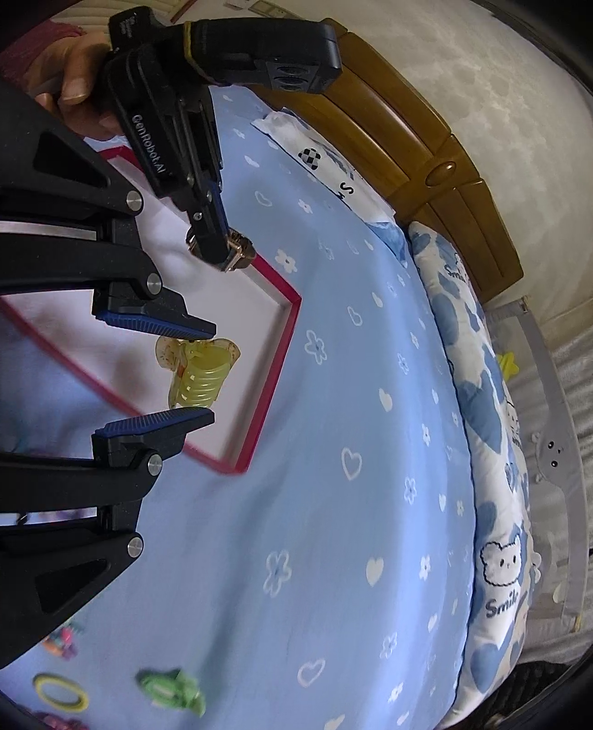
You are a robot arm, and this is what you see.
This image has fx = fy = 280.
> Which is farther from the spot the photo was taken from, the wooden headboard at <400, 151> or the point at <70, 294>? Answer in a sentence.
It's the wooden headboard at <400, 151>.
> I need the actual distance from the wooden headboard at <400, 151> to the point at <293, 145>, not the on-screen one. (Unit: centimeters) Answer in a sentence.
That's roughly 59.2cm.
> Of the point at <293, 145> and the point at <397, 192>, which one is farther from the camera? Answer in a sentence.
The point at <397, 192> sits farther back.
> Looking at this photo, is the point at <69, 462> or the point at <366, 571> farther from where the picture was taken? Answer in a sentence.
The point at <366, 571>, it's more distant.
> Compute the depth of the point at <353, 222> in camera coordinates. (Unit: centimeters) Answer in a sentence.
Its depth is about 70.6cm.
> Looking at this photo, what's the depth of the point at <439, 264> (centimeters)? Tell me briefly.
Roughly 100.5cm.
